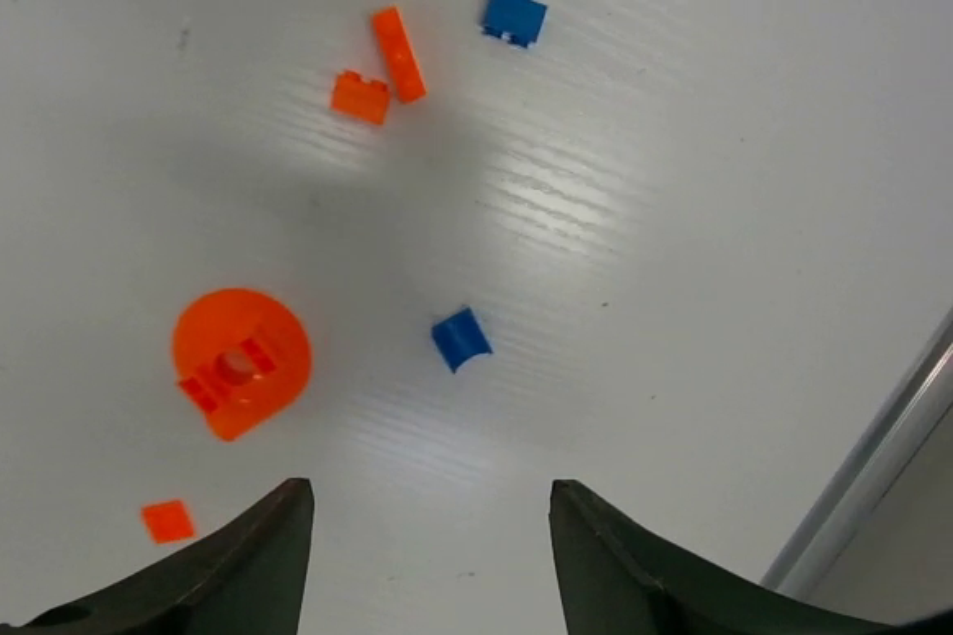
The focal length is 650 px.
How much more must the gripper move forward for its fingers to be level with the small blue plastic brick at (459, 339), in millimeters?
Something like 77 mm.
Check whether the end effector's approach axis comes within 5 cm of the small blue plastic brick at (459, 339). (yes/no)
Yes.
